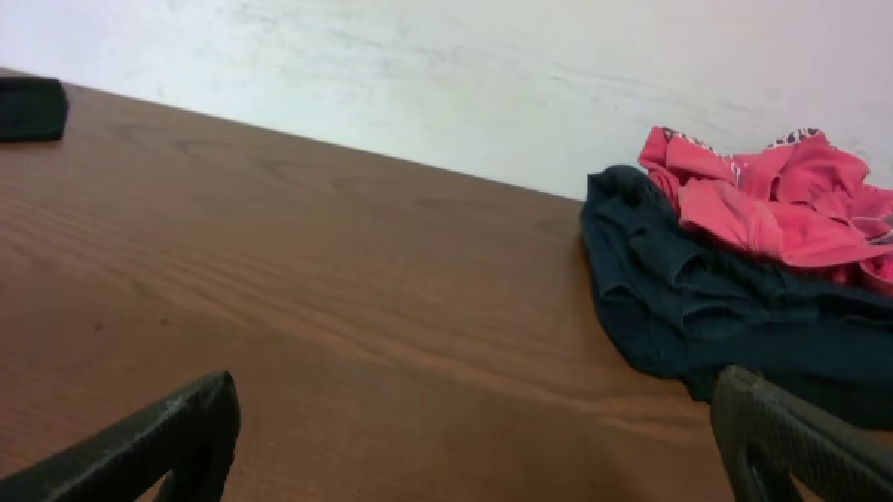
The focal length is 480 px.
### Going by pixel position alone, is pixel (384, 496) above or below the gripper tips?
Pixel (384, 496) appears below the gripper tips in the image.

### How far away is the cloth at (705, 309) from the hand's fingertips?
roughly 11.5 inches

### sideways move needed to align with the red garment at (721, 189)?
Should be 7.6 inches right.

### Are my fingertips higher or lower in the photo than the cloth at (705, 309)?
In the photo, the fingertips appear lower than the cloth at (705, 309).

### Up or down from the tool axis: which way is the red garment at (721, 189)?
The gripper should go down.

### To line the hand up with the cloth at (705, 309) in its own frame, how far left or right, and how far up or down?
Go 6.4 inches right and 4.6 inches down.

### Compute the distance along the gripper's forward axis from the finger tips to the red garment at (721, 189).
11.1 inches in the pointing direction.

